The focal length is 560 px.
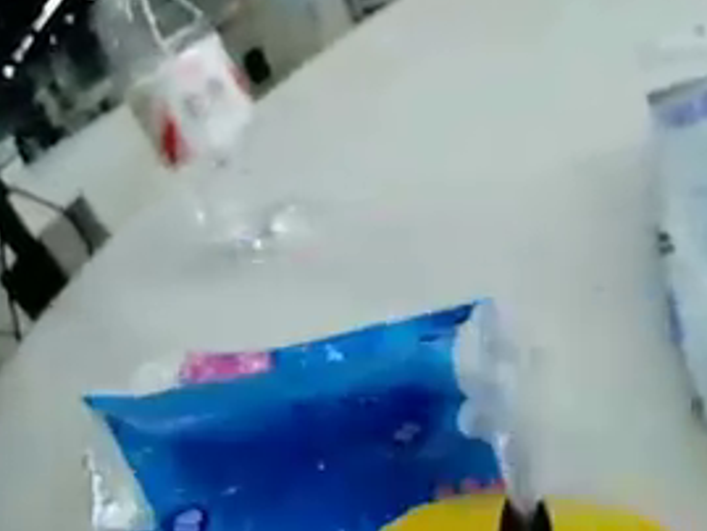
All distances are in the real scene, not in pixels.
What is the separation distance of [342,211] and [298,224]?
0.097 feet

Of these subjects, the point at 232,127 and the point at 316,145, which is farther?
the point at 316,145

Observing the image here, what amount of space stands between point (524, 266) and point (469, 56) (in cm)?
26.7

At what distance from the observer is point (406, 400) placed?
0.451ft

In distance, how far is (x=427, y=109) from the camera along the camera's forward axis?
1.143 ft

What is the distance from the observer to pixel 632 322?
14.4 cm

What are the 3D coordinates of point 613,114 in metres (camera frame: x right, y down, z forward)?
(0.120, -0.073, 0.235)

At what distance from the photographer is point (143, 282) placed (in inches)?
14.52

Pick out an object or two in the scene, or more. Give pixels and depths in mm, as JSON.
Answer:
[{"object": "blue packet", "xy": [290, 474], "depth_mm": 151}, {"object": "table", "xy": [542, 135], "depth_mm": 250}]

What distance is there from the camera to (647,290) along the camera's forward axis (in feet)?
0.489

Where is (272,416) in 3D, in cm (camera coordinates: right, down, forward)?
(-2.4, 4.1, 14.9)

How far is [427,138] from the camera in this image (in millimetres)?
312

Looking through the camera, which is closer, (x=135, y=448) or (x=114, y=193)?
(x=135, y=448)

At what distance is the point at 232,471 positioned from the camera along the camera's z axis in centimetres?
15.7

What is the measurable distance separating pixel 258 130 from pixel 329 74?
0.336ft

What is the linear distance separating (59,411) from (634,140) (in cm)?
34.4

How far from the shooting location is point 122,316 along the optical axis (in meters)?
0.343

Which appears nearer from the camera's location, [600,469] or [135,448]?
[600,469]
